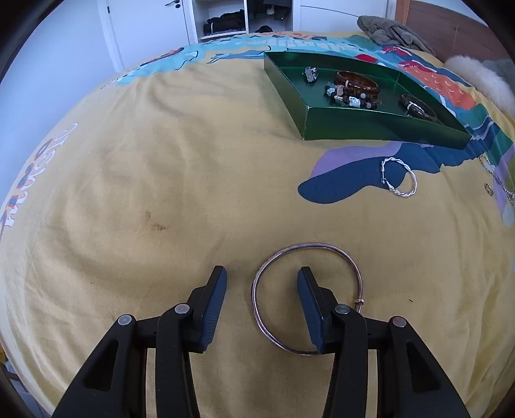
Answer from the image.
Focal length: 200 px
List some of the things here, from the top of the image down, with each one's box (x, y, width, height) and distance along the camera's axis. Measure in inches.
green box: [264, 52, 207, 97]; 9.5 in
dark brown bracelet: [334, 71, 46, 27]; 8.4 in

